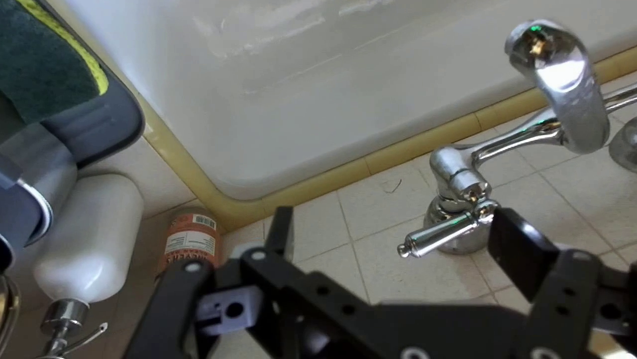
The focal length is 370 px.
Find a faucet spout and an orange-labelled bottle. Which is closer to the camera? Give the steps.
Faucet spout: pixel (572, 100), depth ≈ 21.3 cm
Orange-labelled bottle: pixel (191, 239), depth ≈ 42.1 cm
Comparison: 21.3 < 42.1
Closer: faucet spout
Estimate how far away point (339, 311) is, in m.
0.084
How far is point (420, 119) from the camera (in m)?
0.474
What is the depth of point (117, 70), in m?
0.358
